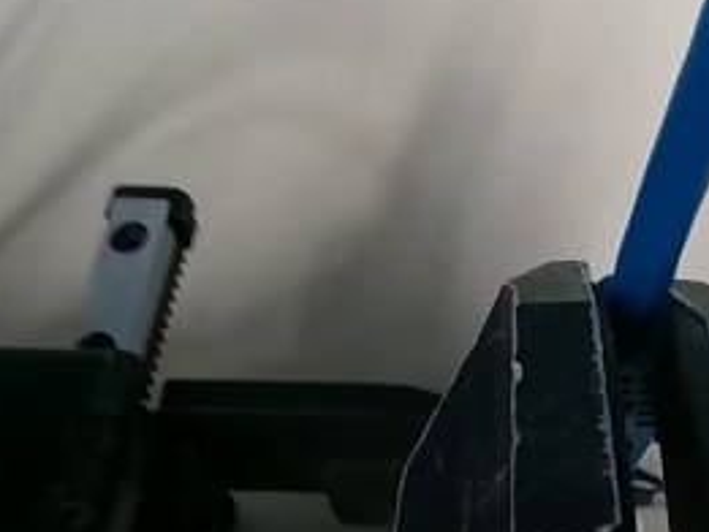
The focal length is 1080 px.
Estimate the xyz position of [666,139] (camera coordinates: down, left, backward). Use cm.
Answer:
(-1.0, -2.5, -8.5)

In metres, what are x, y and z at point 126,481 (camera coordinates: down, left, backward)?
(0.030, 0.031, -0.157)

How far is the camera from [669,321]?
3.90 inches

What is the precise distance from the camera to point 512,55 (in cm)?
22.3

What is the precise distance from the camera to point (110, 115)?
26.0 centimetres

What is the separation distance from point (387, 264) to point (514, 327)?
0.122 metres

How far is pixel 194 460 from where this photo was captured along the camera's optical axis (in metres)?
0.182

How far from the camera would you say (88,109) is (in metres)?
0.264

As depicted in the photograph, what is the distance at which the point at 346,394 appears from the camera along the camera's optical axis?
0.574ft

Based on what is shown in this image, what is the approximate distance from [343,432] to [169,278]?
39 mm

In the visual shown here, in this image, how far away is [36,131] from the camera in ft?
0.876

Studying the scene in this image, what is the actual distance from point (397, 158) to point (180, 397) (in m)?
0.071

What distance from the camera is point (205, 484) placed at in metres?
0.186

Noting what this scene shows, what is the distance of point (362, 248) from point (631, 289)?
4.55 inches

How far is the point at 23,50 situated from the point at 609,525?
0.820 ft

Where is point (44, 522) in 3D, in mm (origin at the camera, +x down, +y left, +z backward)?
(33, 39, -144)

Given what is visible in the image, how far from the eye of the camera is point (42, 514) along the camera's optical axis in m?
0.145
